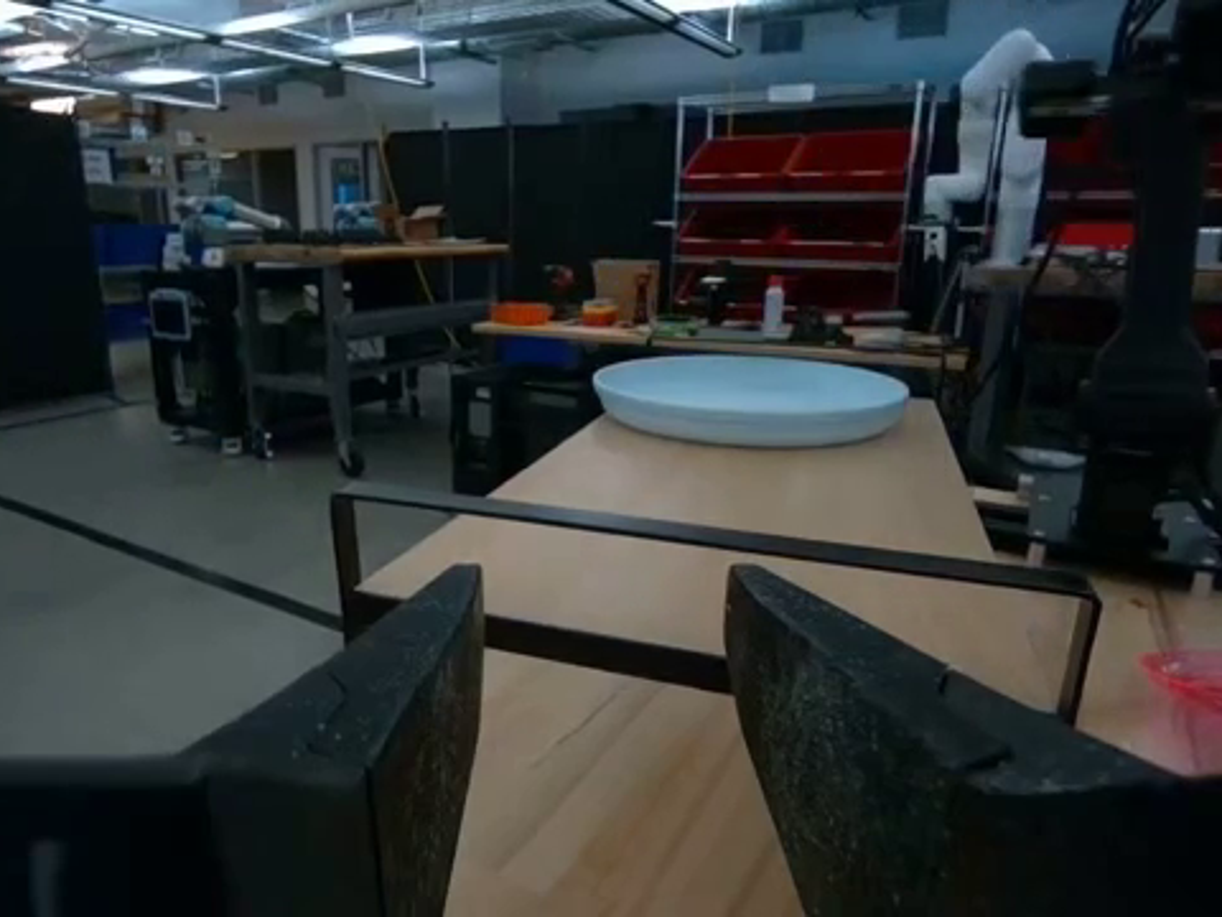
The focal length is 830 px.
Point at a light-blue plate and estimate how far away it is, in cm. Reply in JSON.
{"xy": [772, 403], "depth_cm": 46.0}
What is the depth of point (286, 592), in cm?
268.4
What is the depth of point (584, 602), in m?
0.250
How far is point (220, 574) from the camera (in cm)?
281.3
